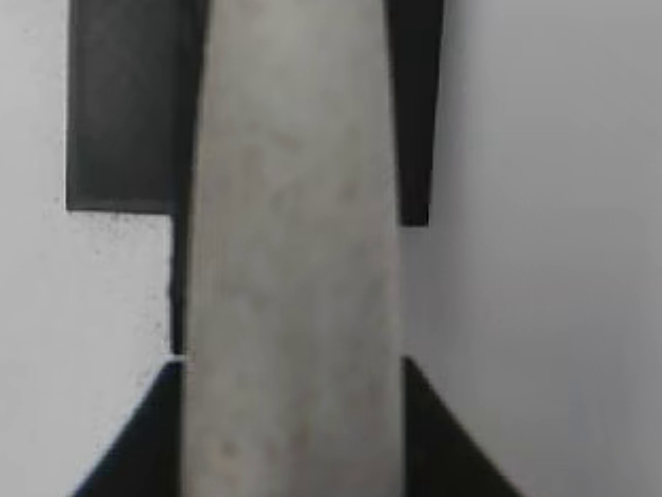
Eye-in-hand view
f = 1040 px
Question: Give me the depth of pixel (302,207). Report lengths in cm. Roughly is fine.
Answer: That's 7 centimeters.

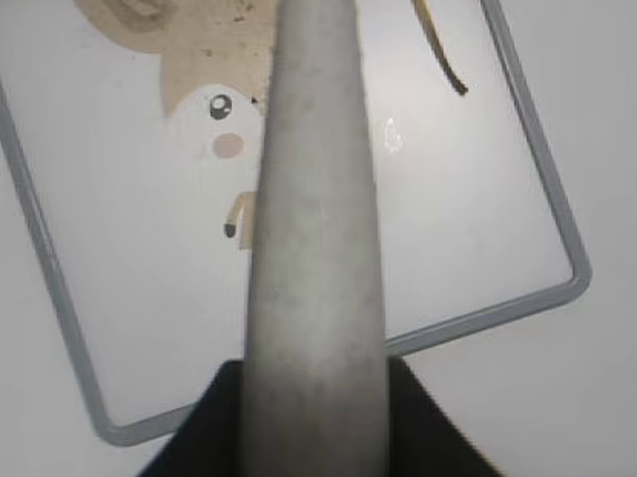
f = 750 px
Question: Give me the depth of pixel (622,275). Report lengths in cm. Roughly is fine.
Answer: That's 33 centimeters.

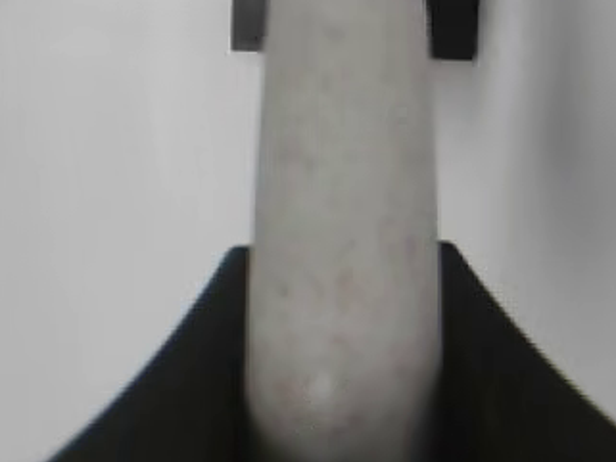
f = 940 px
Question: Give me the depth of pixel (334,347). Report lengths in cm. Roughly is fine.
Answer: That's 8 centimeters.

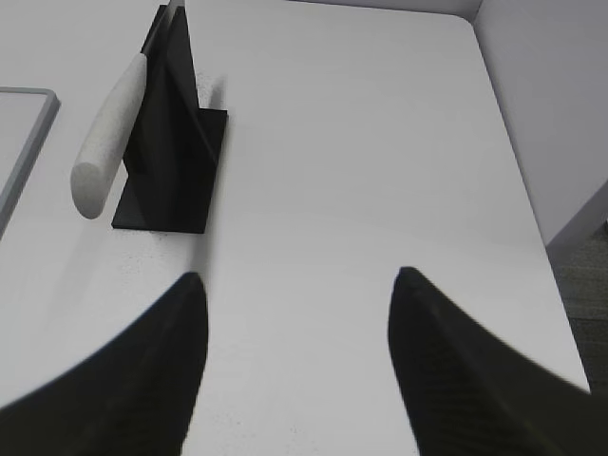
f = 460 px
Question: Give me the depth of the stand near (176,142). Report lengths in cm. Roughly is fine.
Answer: That's 40 centimeters.

